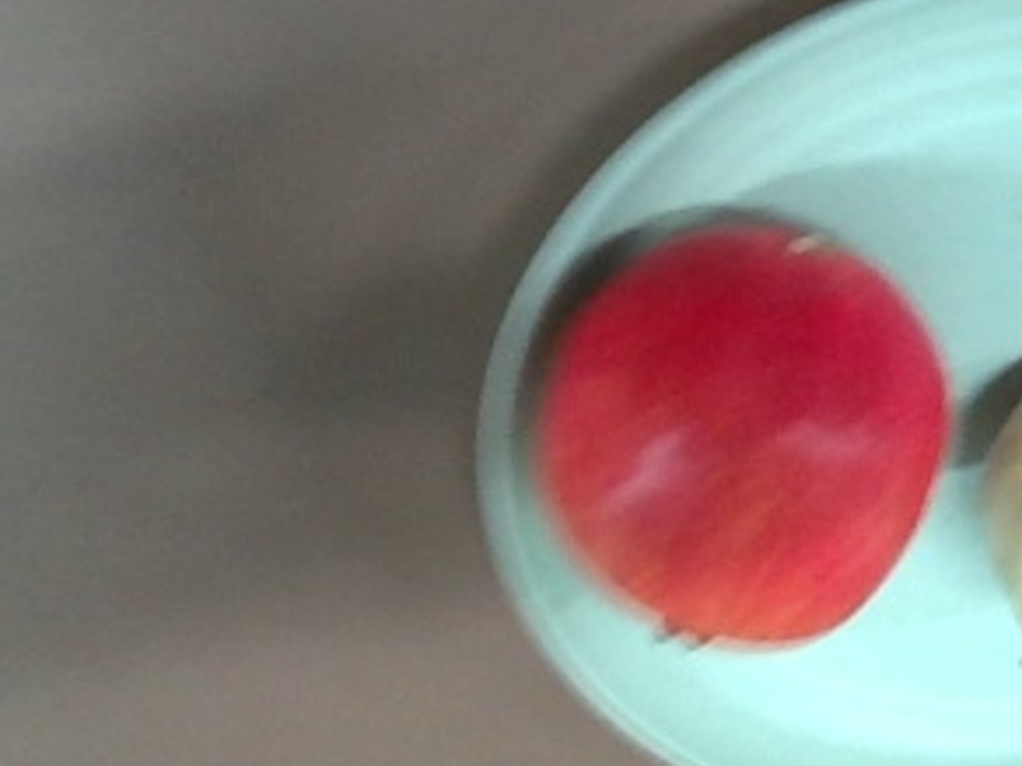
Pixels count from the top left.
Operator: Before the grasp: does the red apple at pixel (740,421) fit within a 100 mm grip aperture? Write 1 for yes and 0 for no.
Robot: 1
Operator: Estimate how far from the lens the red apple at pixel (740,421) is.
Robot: 221 mm.
